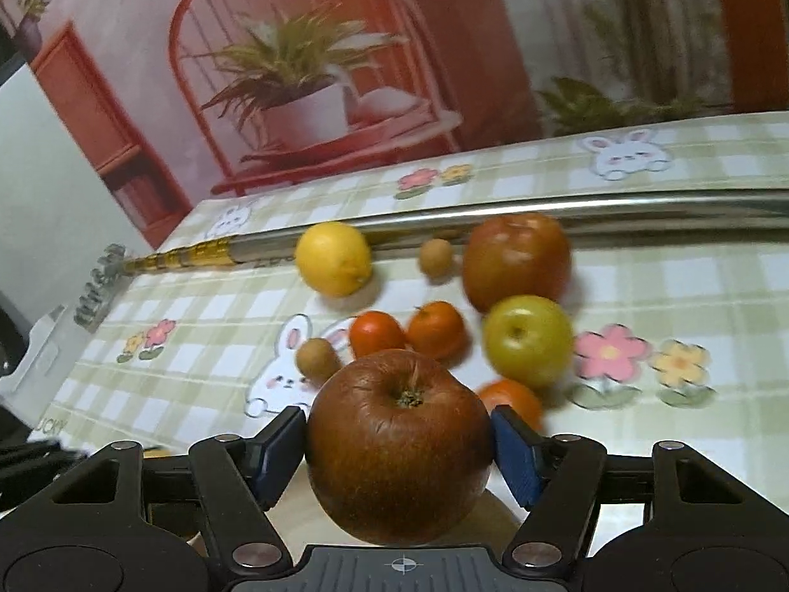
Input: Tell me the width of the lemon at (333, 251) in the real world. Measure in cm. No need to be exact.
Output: 6 cm.
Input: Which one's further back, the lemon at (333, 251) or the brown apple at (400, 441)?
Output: The lemon.
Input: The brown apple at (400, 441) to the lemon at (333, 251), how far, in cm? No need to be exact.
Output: 23 cm.
